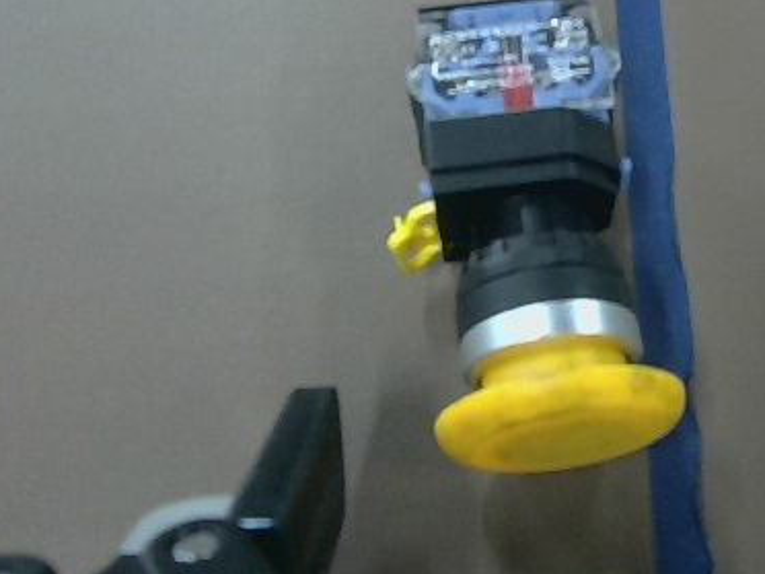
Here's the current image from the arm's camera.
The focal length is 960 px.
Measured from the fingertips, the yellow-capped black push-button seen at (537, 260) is 0.030 meters away.
